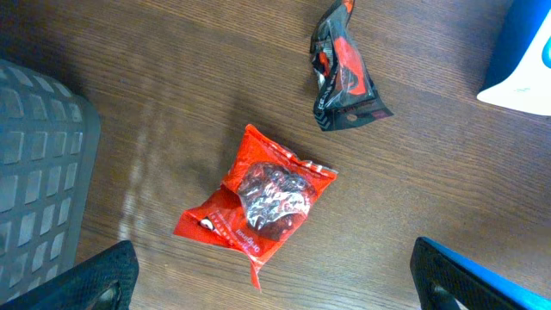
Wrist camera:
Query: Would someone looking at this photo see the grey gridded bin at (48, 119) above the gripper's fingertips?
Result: yes
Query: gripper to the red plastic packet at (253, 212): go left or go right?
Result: left
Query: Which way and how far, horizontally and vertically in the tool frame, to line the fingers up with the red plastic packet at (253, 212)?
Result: left 0.9 inches / down 4.1 inches
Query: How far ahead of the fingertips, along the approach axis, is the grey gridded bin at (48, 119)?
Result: 5.8 inches
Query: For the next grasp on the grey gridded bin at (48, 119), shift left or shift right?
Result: left
